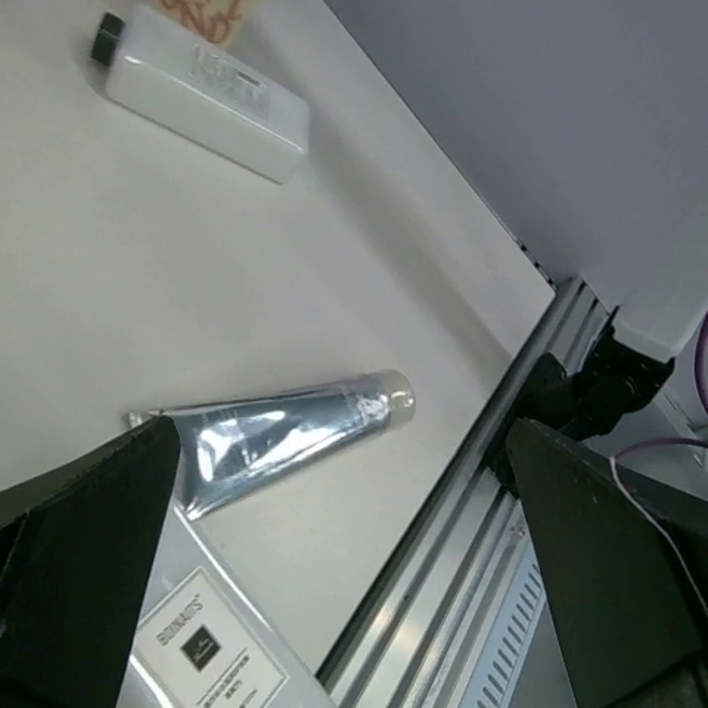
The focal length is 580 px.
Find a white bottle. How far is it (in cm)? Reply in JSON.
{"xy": [168, 74], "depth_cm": 42.7}
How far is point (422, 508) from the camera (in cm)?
46.5
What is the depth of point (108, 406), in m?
0.34
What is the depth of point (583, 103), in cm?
71.0
